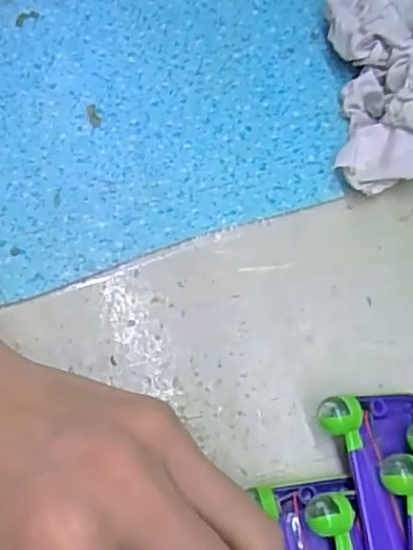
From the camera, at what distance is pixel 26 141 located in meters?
0.269

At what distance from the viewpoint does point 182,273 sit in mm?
251

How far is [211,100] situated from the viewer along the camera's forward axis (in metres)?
0.280

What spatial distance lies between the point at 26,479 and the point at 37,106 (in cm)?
17.2

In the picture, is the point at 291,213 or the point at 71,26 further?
the point at 71,26

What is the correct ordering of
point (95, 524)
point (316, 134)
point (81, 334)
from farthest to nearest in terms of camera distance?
point (316, 134)
point (81, 334)
point (95, 524)

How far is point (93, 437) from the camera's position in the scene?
0.554 ft

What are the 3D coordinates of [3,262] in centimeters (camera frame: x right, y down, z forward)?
(-8.0, -0.5, 24.8)

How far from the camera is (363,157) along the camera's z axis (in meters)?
0.262

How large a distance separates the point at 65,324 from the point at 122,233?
0.043 meters

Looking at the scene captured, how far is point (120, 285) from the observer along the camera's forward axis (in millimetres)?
249

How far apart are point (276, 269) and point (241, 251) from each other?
1.5 centimetres

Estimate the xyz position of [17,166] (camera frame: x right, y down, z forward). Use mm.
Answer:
(-80, -46, 265)

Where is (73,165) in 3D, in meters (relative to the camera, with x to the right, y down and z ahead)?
(-0.056, -0.046, 0.266)

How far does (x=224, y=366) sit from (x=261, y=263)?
0.144 ft

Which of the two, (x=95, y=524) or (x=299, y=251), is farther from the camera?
(x=299, y=251)

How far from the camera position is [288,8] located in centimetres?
30.0

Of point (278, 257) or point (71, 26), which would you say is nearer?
point (278, 257)

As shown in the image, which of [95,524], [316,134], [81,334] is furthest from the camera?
[316,134]

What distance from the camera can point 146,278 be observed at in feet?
0.822

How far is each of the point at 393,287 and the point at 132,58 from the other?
0.496 ft

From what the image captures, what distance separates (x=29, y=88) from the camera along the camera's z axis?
0.279 metres

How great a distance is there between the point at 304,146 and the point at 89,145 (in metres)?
0.091
